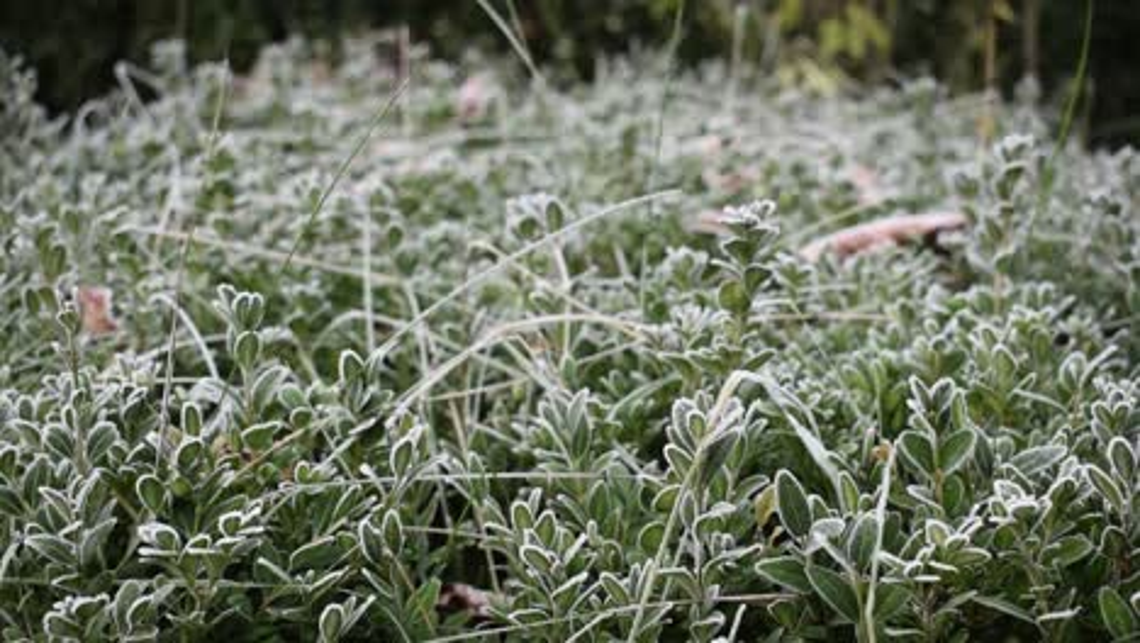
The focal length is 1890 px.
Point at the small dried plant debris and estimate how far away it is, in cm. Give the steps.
Pixel: (885, 235)
Opposite edges: (800, 252), (965, 217)
Size in pixels = sqrt((965 - 800)^2 + (252 - 217)^2) = 169 px
Actual size: about 7.0 cm
Distance = focal length * actual size / size in pixels = 1890 * 7.0 / 169 = 78.3 cm
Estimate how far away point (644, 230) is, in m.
0.777
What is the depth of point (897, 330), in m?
0.676
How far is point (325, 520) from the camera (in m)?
0.571
